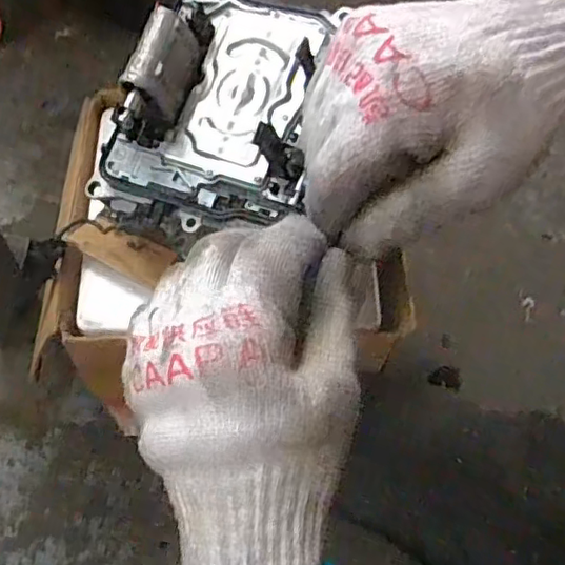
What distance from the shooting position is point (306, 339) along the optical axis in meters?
0.232

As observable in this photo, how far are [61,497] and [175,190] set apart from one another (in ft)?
1.576

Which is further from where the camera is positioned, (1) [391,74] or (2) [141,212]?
(2) [141,212]

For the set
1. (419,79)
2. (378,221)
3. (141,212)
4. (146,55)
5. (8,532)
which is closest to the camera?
(419,79)

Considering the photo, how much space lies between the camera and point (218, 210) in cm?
49.3

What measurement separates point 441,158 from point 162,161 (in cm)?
31.9

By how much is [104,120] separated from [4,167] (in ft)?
1.382

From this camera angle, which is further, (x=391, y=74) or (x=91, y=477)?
(x=91, y=477)

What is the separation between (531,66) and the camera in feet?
0.785

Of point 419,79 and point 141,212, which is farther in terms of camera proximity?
point 141,212

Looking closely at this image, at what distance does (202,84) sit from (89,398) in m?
0.491

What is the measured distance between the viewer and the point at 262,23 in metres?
0.517

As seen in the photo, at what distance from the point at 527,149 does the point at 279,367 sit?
4.78 inches

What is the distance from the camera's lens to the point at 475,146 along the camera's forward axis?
0.772 ft

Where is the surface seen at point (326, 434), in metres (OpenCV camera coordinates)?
(0.016, 0.054, 0.218)

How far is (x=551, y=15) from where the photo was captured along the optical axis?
0.252 m

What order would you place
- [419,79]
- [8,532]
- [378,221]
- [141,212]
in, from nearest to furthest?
[419,79]
[378,221]
[141,212]
[8,532]

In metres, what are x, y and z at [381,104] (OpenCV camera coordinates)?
(0.033, -0.060, 0.228)

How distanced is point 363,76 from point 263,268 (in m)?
0.078

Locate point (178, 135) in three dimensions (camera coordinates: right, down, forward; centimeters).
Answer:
(-8.4, -11.6, 50.8)

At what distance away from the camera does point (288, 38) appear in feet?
1.673

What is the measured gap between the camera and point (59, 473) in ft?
2.548

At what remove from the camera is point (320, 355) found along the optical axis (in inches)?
9.08
